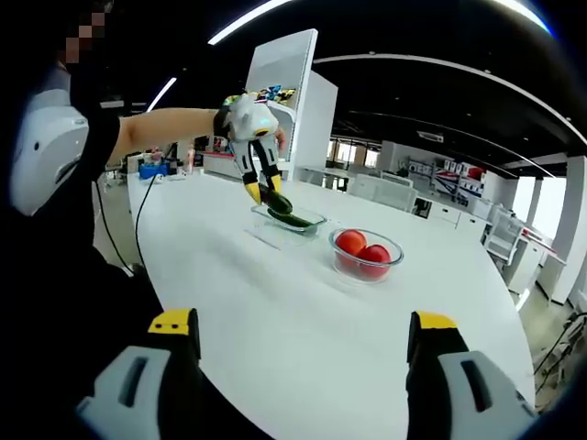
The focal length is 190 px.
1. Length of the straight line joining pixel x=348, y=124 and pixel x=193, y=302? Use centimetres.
About 648.4 cm.
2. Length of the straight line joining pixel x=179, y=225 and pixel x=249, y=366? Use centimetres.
About 45.8 cm.
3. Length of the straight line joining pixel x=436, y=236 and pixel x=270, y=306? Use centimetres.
About 77.9 cm.
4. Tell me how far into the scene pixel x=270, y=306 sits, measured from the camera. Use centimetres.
Pixel x=270, y=306 sits about 27.9 cm away.
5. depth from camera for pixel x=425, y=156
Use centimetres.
I'd estimate 579.2 cm.
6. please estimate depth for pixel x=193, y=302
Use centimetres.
24.5 cm, roughly.
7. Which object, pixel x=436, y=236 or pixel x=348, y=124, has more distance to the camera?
Pixel x=348, y=124.
